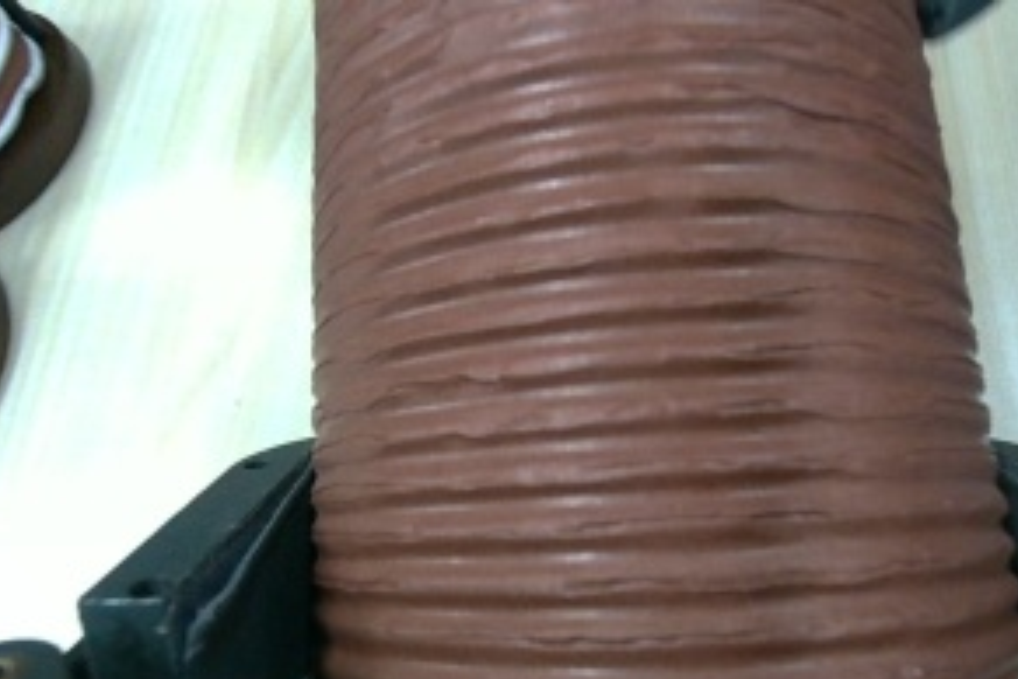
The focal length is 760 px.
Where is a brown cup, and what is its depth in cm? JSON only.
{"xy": [655, 390], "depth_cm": 5.9}
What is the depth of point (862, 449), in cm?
6.3
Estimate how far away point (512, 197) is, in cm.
6.4
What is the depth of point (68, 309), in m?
0.25
